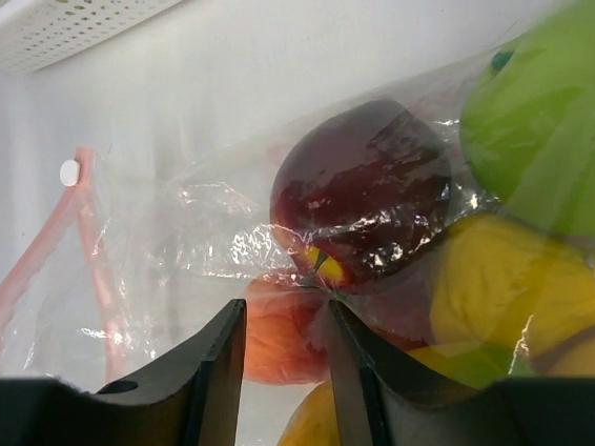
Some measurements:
Question: If the arm jogs its gripper a bit to the left in the camera image, does that move it toward or away from the green apple at (541, 120)?
Answer: Away from.

Question: Split the photo with one vertical cut so the green apple at (541, 120) and the red apple at (362, 186) land in different parts: is the green apple at (541, 120) in the left or right part?
Answer: Right.

